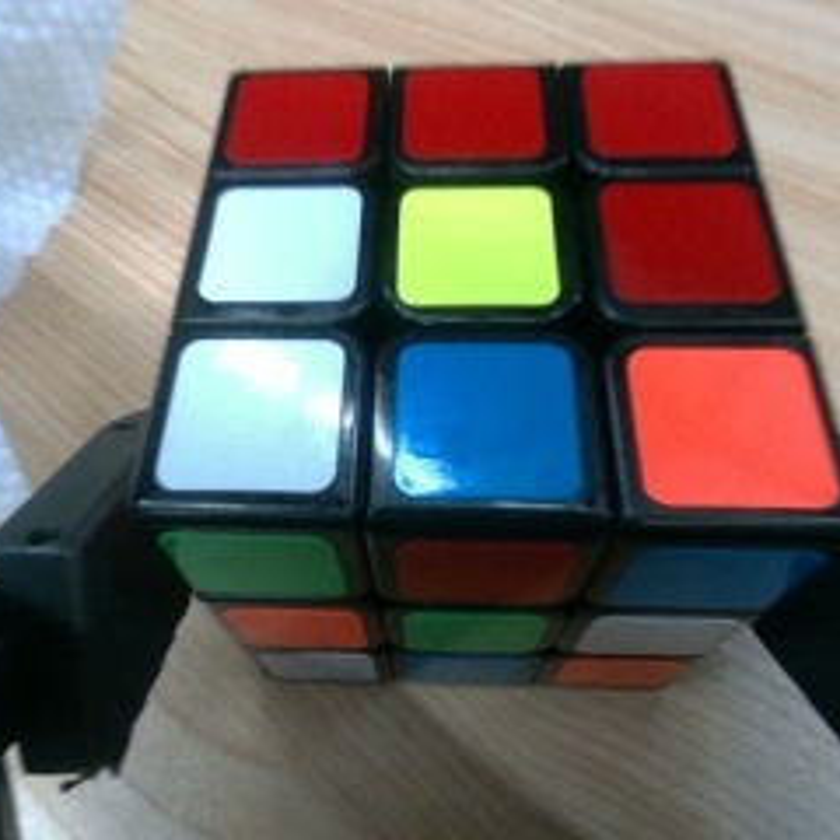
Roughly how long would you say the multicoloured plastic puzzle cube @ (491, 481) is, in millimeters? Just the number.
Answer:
71
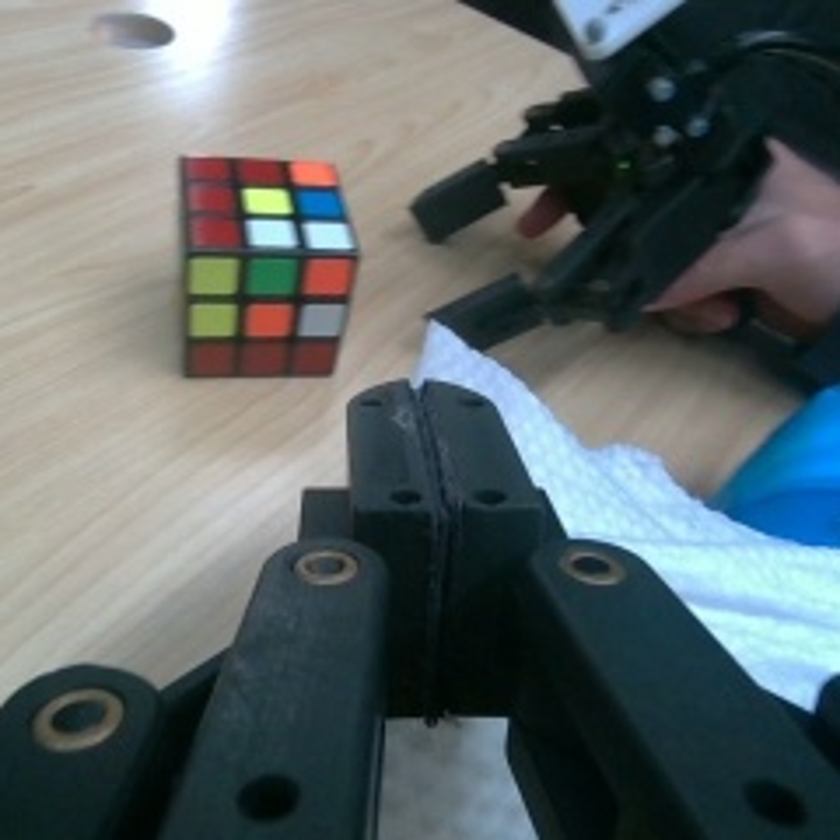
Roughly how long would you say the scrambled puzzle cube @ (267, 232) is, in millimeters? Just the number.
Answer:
75
